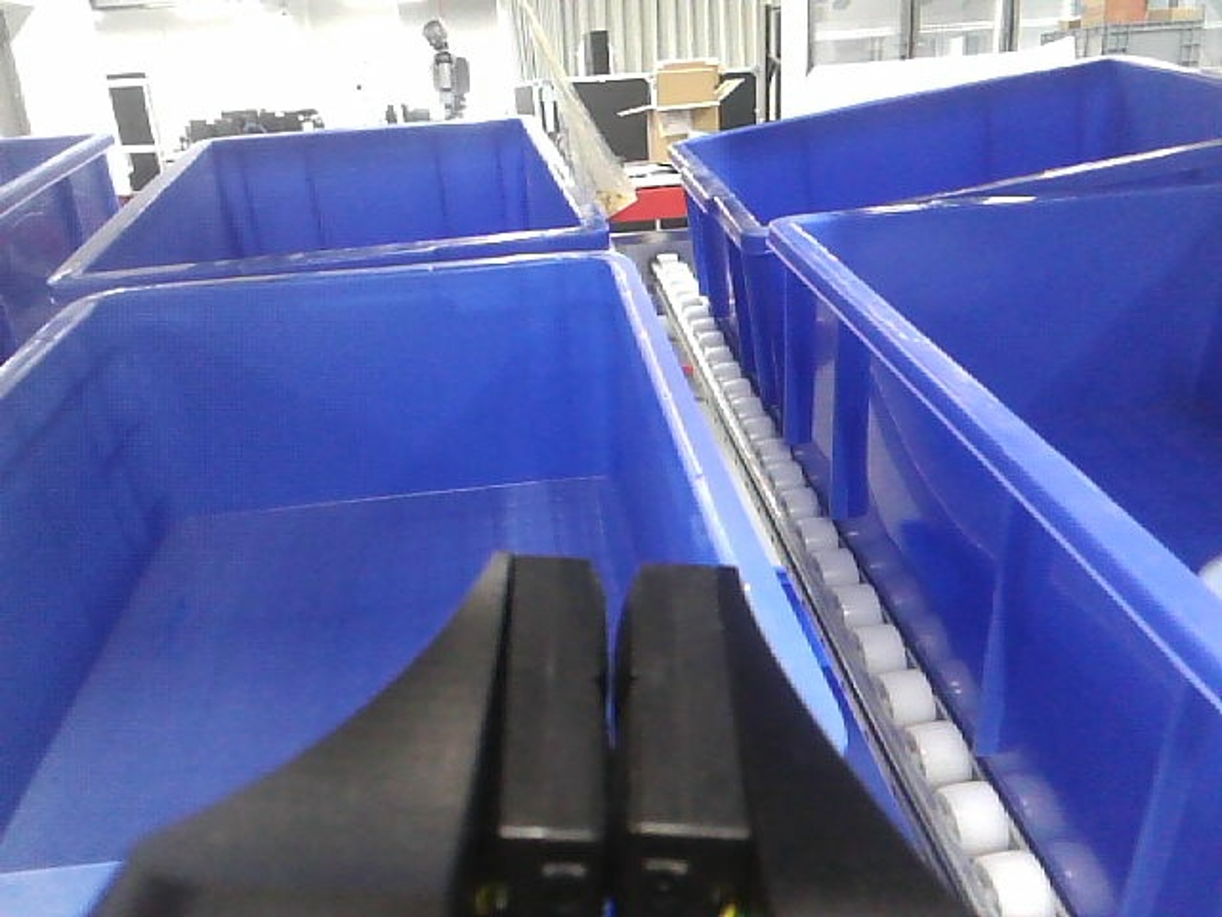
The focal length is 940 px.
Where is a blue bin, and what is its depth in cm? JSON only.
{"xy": [464, 190], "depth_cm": 103.7}
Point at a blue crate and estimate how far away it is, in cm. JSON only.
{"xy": [58, 191], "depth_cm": 87.7}
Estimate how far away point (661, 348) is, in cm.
45.3
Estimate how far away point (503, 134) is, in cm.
101.7
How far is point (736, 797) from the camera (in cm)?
7.6
